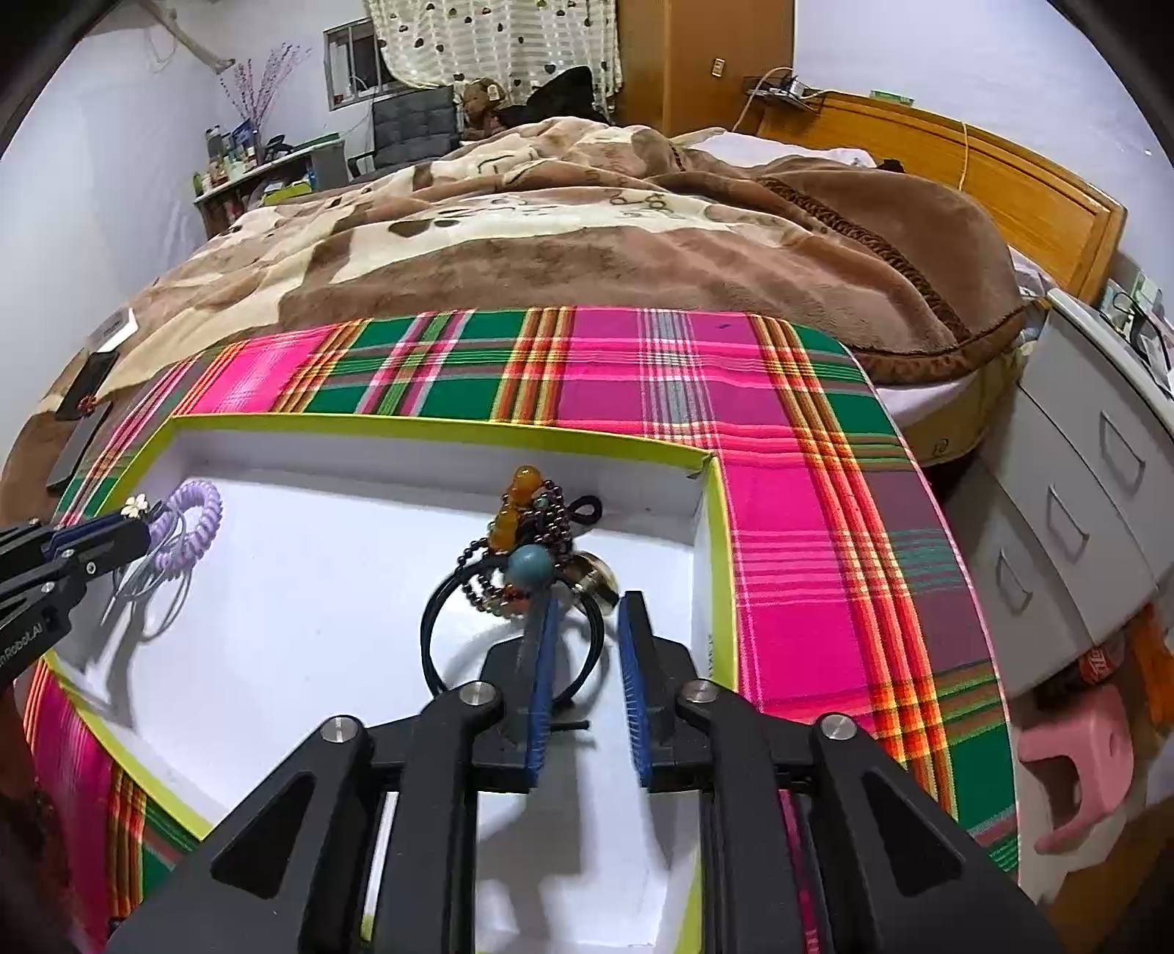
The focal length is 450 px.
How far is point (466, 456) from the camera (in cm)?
15.7
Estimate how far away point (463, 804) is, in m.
0.05
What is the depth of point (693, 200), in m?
0.66
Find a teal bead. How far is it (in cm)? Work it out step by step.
Location: (527, 568)
Endpoints: (506, 567), (554, 567)
Size in the image = 554 − 506 = 48 px
Actual size ≈ 1.3 cm
Distance from the camera = focal length × actual size ÷ size in the image = 450 × 1.3 ÷ 48 = 12.2 cm
